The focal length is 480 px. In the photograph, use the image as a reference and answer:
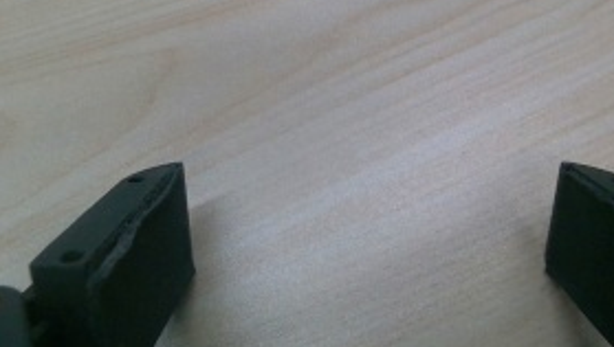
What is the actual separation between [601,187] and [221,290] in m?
0.07

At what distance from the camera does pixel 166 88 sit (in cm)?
12.3

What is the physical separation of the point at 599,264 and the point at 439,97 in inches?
2.26

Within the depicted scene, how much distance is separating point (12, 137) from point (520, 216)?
0.402ft

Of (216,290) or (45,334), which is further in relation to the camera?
(216,290)

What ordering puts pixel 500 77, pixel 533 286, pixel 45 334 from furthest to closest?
1. pixel 500 77
2. pixel 533 286
3. pixel 45 334

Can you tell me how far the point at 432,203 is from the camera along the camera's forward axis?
0.11 meters

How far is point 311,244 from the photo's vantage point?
0.346 ft

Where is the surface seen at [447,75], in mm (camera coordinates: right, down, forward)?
(36, -25, 122)

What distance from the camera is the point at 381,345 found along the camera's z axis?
9.7 cm

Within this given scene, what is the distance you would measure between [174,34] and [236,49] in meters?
0.02

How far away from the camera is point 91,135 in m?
0.12

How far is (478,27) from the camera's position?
128 mm

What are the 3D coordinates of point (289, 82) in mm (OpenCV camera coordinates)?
(-4, -23, 122)

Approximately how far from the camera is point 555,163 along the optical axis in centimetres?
11.2

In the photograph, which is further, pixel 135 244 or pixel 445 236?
pixel 445 236

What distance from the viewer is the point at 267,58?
4.94 inches

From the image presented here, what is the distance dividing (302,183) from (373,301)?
0.101 feet

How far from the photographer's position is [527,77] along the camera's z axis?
0.12 meters

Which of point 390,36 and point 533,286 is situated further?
point 390,36

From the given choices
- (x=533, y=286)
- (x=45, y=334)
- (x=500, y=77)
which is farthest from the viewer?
(x=500, y=77)

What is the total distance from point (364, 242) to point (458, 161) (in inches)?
1.20

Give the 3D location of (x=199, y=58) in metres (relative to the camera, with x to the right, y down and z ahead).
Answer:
(-0.028, -0.031, 0.126)
